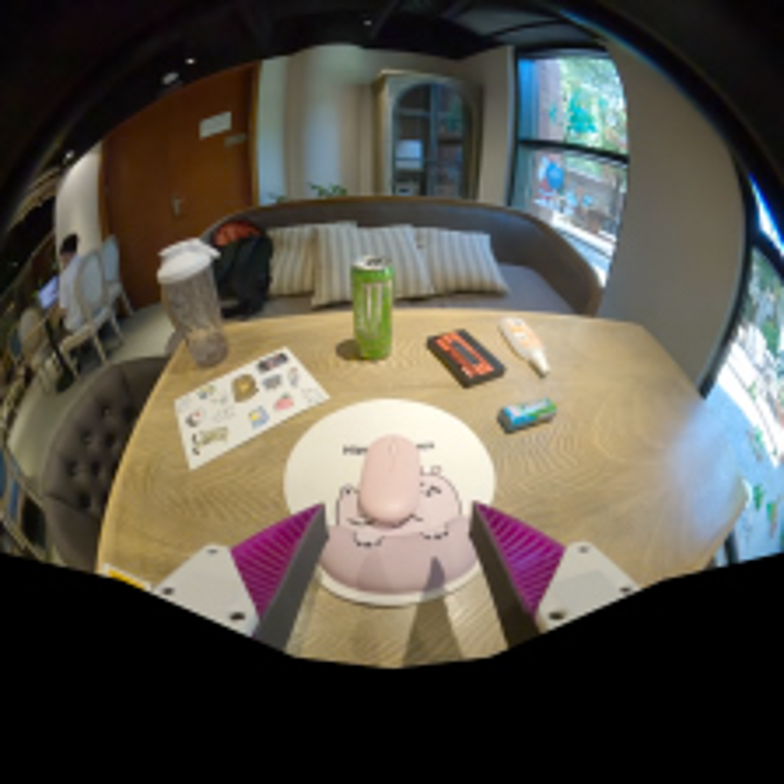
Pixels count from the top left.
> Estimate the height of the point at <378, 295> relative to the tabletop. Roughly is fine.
It's 4 inches up.
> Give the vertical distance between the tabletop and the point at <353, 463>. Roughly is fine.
Its height is 0 inches.
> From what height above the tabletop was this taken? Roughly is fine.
The camera is at 11 inches.
